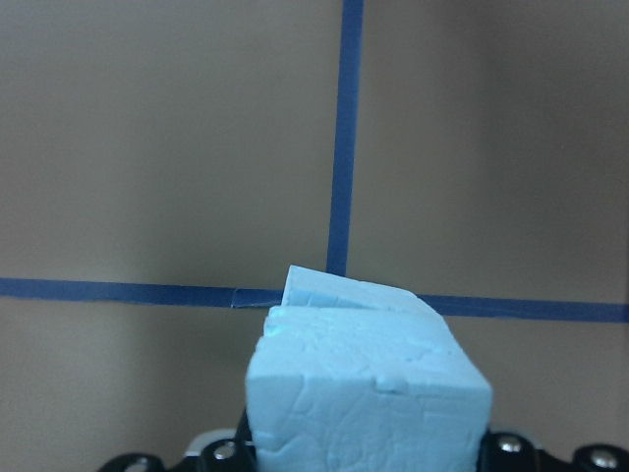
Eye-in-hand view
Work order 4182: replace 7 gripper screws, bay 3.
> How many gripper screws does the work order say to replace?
The work order says to replace 7 gripper screws.
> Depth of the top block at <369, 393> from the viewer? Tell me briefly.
Depth: 12.3 centimeters.
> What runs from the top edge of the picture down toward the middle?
A strip of blue tape
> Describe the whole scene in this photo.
The camera looks down at a plain grayish-brown surface marked with strips of dark tape. Near the bottom of the view are pale objects, one overlapping another, with parts of a black gripper on either side.
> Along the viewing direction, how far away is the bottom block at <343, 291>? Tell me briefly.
It's roughly 20.6 centimeters from the lens.
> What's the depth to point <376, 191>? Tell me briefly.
Looks like 22.8 centimeters.
